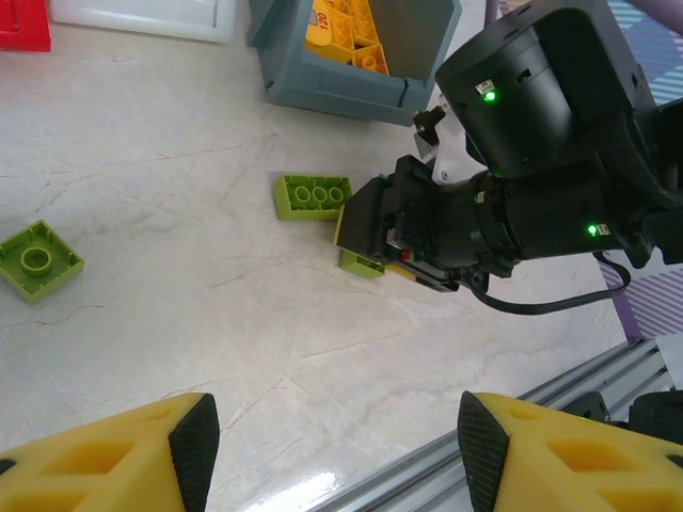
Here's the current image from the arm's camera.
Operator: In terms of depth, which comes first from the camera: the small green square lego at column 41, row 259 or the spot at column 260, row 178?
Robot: The small green square lego at column 41, row 259
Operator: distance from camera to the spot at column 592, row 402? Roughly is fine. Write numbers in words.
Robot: Nineteen inches
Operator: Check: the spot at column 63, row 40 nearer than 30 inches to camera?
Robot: Yes
